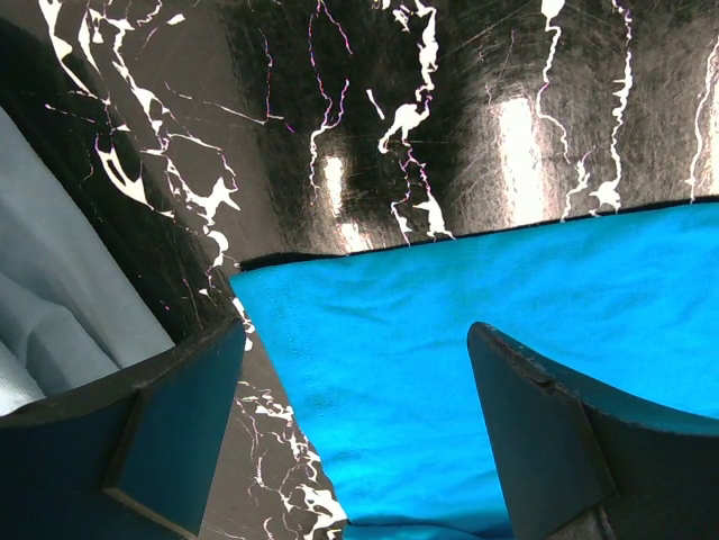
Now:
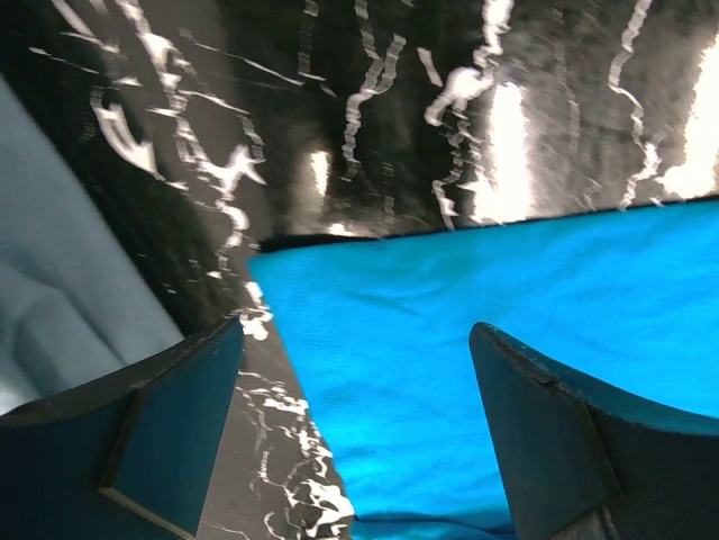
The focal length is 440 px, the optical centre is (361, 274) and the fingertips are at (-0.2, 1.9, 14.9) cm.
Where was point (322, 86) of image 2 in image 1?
[286, 124]
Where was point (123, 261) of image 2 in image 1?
[122, 282]
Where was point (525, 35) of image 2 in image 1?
[455, 73]
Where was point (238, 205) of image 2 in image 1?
[220, 229]
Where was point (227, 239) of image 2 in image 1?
[214, 259]
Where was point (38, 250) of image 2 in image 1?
[48, 273]
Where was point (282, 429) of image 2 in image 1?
[274, 434]
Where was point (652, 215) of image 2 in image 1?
[590, 225]
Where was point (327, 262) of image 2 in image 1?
[300, 278]
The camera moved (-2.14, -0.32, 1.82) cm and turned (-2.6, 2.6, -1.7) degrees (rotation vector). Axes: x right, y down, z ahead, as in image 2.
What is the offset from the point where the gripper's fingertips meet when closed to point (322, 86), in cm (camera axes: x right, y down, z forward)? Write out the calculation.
Same point in image 1: (286, 124)
Lens distortion: small
With the camera's turn undone = (286, 124) rotated by (2.6, -2.6, 1.7) degrees = (269, 97)
Shift in x = 269 − 322 = -53 px
Pixels from centre = 269 − 361 = -92 px
Depth = (focal length × move right − pixels from centre × move ahead) / shift = (440 × (-2.14) − (-92) × 1.82) / (-53) = (-941.6 − (-167.44)) / (-53) = -774.16 / (-53) = 14.6 cm
Right of the camera = (x − centre x) × depth / focal length = (322 − 361) × 14.6 / 440 = -1.3 cm
Down from the camera = (y − centre y) × depth / focal length = (86 − 274) × 14.6 / 440 = -6.2 cm
From the fingertips = (right, down, depth) − fingertips = (-1.3, -6.2, 14.6) − (-0.2, 1.9, 14.9) = (-1.1, -8.1, -0.3) cm
Between the fingers? no
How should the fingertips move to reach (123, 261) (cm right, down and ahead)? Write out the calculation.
Same point in image 1: (122, 282)
Lens distortion: small
With the camera's turn undone = (122, 282) rotated by (2.6, -2.6, 1.7) degrees = (95, 254)
Shift in x = 95 − 123 = -28 px
Pixels from centre = 95 − 361 = -266 px
Depth = (focal length × move right − pixels from centre × move ahead) / shift = (440 × (-2.14) − (-266) × 1.82) / (-28) = (-941.6 − (-484.12)) / (-28) = -457.48 / (-28) = 16.3 cm
Right of the camera = (x − centre x) × depth / focal length = (123 − 361) × 16.3 / 440 = -8.8 cm
Down from the camera = (y − centre y) × depth / focal length = (261 − 274) × 16.3 / 440 = -0.5 cm
From the fingertips = (right, down, depth) − fingertips = (-8.8, -0.5, 16.3) − (-0.2, 1.9, 14.9) = (-8.6, -2.4, 1.4) cm
Between the fingers? no
